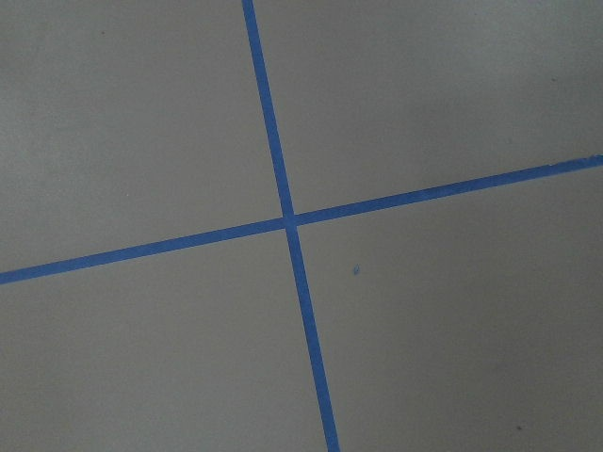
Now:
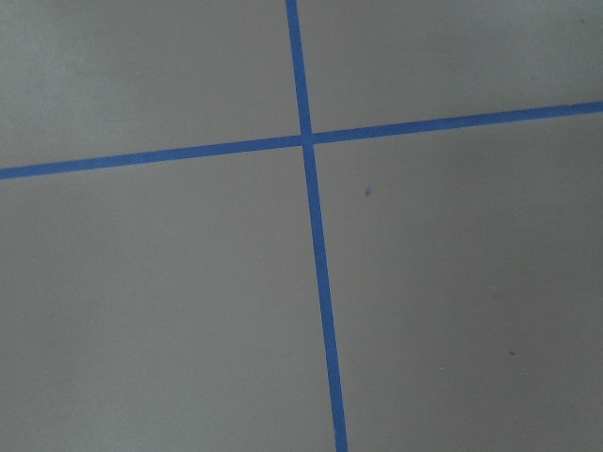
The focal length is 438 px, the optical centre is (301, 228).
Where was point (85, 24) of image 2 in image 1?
[55, 123]
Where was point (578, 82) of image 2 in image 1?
[556, 141]
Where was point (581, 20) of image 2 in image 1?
[552, 79]
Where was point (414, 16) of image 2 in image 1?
[385, 89]
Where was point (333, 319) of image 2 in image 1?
[332, 408]
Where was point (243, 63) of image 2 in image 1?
[218, 149]
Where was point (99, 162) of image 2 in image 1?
[77, 262]
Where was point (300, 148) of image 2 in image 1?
[283, 231]
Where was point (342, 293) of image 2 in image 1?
[339, 379]
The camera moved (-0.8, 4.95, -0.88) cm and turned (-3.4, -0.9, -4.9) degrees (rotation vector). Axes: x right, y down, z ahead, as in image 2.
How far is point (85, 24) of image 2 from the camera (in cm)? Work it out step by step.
Match in image 1: (55, 123)
Lens distortion: small
Corrected for the turn = (55, 123) rotated by (3.4, 0.9, 4.9) degrees = (71, 75)
Disparity in y = 75 - 24 = 51 px
Pixels from centre = 75 - 228 = -153 px
Depth = (focal length * move down - pixels from centre * move ahead) / disparity = (438 * 4.95 - (-153) * (-0.88)) / 51 = (2168.1 - 134.64) / 51 = 2033.46 / 51 = 39.9 cm
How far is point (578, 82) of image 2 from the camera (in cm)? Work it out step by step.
Match in image 1: (556, 141)
Lens distortion: small
Corrected for the turn = (556, 141) rotated by (3.4, 0.9, 4.9) degrees = (576, 136)
Disparity in y = 136 - 82 = 54 px
Pixels from centre = 136 - 228 = -92 px
Depth = (focal length * move down - pixels from centre * move ahead) / disparity = (438 * 4.95 - (-92) * (-0.88)) / 54 = (2168.1 - 80.96) / 54 = 2087.14 / 54 = 38.7 cm
